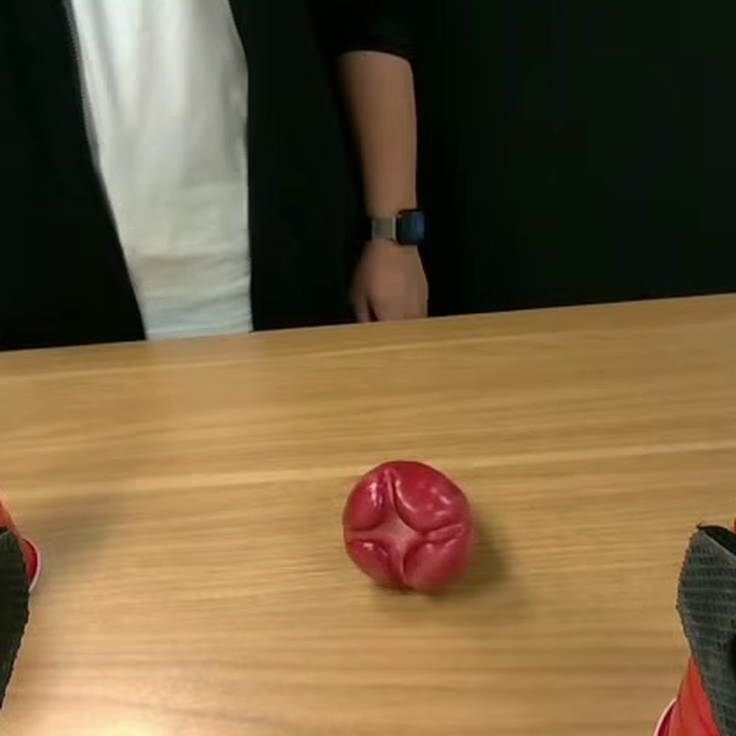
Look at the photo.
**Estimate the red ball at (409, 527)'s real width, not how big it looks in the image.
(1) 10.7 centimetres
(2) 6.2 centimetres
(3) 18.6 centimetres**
2

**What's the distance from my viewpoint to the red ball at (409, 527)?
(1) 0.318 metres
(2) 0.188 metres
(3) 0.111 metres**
1

